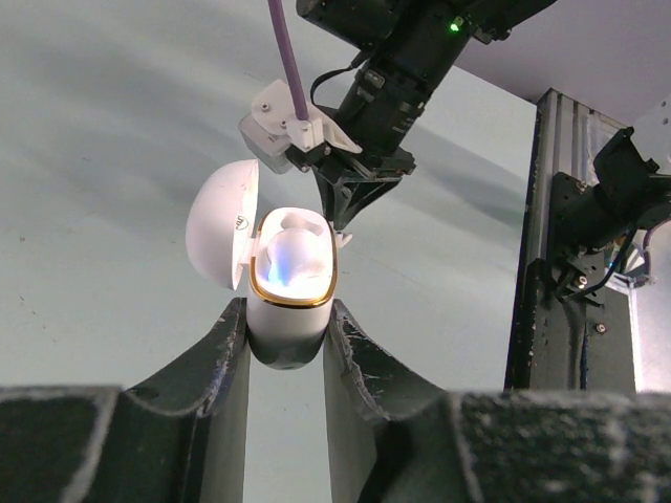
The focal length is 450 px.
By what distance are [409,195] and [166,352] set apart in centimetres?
33.1

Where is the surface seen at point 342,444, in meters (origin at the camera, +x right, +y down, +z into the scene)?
(0.001, 0.038, 0.090)

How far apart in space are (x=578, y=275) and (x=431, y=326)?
0.684 ft

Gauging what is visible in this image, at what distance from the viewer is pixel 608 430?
0.112 ft

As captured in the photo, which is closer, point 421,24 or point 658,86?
point 421,24

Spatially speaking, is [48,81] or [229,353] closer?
[229,353]

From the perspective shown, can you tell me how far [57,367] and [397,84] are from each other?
0.330 m

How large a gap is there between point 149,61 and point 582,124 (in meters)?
0.659

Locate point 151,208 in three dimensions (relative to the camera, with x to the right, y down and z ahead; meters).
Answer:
(-0.180, -0.042, 0.425)

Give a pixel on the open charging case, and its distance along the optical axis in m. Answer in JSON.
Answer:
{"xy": [294, 265], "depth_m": 0.113}

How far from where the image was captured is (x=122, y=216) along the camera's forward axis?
1.347ft

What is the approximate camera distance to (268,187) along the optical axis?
486 mm

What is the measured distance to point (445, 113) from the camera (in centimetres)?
66.3

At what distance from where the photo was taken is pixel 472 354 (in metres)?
0.456

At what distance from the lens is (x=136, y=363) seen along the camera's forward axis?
0.346 meters

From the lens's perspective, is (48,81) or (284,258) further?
(48,81)

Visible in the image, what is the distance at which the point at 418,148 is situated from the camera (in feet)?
1.973

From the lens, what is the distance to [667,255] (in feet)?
2.092
